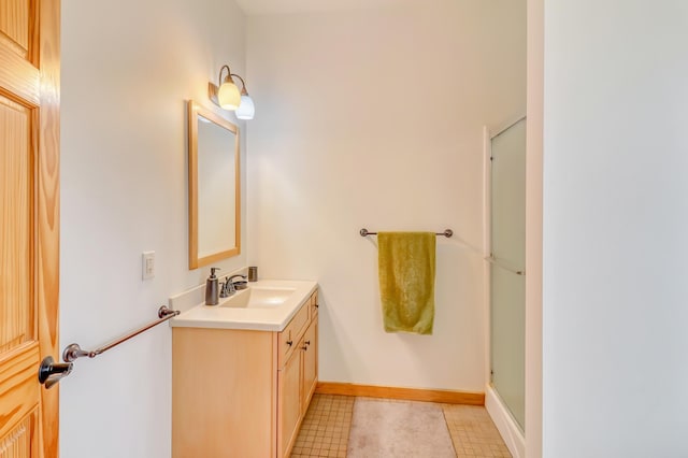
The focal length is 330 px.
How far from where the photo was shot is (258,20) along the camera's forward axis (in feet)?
7.81

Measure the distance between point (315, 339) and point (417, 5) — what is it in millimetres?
2399

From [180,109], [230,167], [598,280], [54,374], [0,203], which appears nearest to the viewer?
[0,203]

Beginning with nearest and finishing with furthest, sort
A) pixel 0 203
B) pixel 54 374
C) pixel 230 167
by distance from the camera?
pixel 0 203 < pixel 54 374 < pixel 230 167

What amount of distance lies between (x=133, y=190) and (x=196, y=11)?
3.59 feet

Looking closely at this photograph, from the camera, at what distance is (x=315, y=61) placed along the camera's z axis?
2357 millimetres

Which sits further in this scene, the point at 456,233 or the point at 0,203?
the point at 456,233

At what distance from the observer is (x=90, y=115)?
1122 millimetres

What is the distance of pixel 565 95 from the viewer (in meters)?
1.13

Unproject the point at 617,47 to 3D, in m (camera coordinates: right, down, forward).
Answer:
(0.92, -0.61, 1.12)

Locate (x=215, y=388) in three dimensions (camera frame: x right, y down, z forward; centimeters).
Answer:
(-59, 74, 153)

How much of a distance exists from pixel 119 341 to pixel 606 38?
1.96m

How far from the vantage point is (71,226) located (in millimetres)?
1058

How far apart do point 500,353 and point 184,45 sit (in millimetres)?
2514

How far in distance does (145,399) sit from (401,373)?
1599 mm

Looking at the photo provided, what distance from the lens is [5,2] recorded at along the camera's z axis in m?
0.67

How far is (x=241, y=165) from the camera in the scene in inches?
91.9

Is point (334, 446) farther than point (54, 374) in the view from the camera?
Yes

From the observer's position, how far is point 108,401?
1198 mm

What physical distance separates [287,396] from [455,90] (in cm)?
214

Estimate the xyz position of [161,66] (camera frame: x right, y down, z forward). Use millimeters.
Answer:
(-815, -728, 1484)

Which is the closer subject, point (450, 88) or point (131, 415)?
point (131, 415)

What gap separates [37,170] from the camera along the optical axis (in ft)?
2.45
